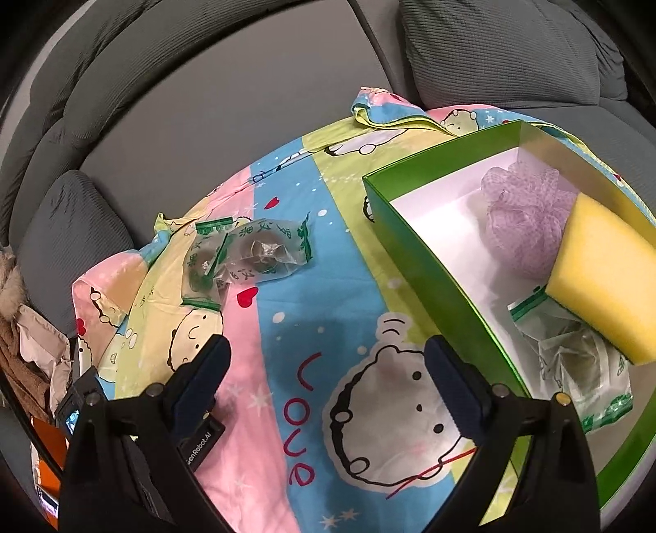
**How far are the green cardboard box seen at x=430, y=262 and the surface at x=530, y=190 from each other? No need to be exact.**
approx. 143 mm

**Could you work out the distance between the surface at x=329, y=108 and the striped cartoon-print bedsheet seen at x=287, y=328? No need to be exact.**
approx. 448 mm

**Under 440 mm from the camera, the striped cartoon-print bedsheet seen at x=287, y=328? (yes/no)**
yes

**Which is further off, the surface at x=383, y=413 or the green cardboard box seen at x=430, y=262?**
the surface at x=383, y=413

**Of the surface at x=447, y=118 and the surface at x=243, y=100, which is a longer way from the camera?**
the surface at x=243, y=100

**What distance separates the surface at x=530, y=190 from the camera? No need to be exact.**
approx. 162 mm

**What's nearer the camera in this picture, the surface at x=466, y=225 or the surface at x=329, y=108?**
the surface at x=466, y=225

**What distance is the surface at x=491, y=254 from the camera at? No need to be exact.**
approx. 183 mm

